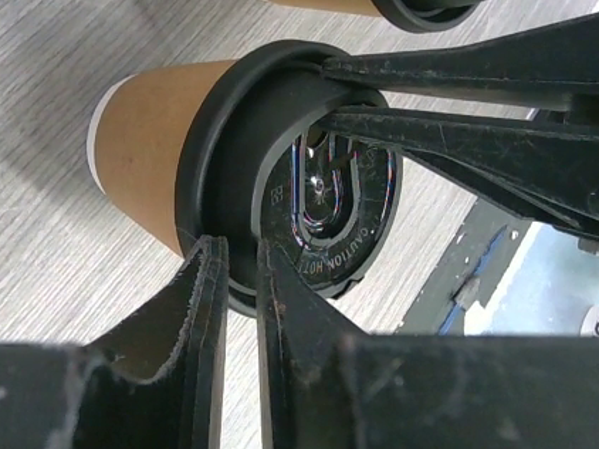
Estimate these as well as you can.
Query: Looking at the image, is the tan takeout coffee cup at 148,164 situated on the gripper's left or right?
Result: left
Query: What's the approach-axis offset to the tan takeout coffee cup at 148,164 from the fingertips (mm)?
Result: 29
